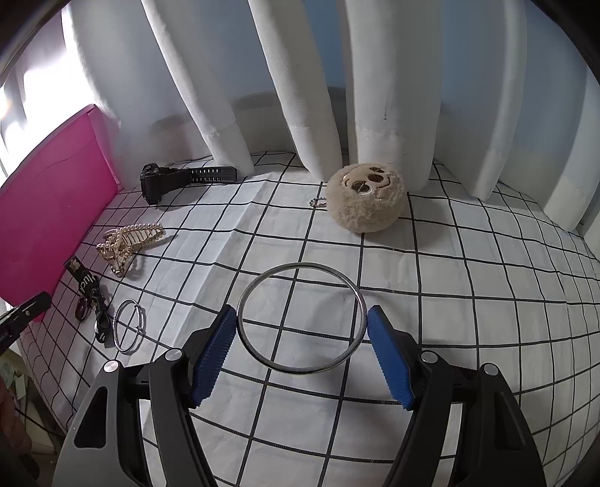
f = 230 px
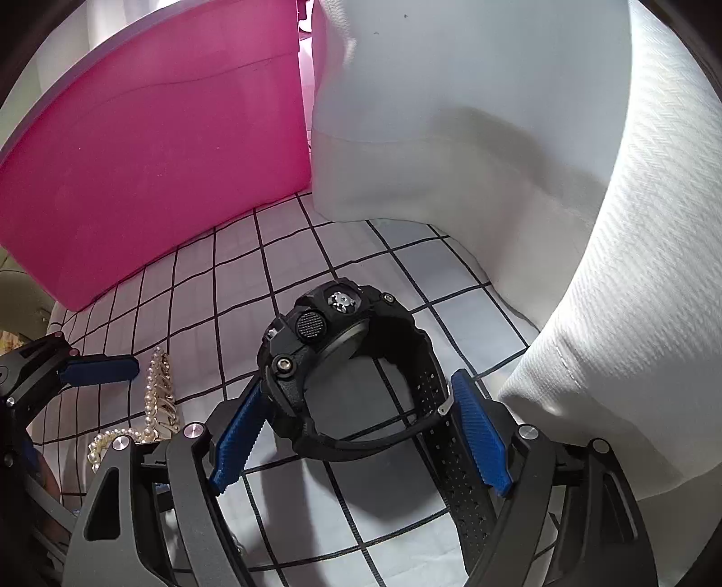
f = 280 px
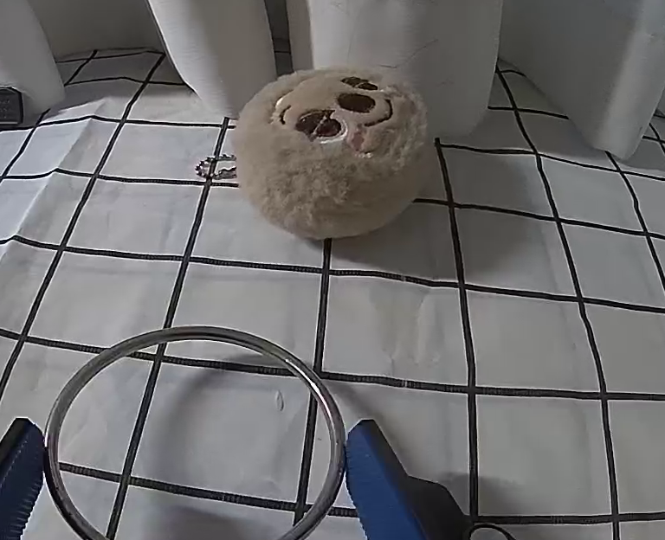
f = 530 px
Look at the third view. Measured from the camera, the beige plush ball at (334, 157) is 156 millimeters away.
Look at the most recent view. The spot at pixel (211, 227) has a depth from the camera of 189 millimeters.
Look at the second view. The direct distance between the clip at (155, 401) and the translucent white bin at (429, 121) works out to 206 millimeters.
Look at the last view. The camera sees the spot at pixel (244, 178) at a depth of 171 millimeters.
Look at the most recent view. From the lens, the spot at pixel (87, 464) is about 128 millimeters away.
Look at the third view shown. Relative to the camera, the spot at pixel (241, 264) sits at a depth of 178 millimeters.
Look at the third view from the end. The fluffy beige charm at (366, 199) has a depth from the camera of 160 millimeters.
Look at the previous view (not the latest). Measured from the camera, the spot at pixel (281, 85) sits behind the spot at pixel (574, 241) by 49 millimeters.
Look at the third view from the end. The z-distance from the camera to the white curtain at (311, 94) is 170 millimeters.
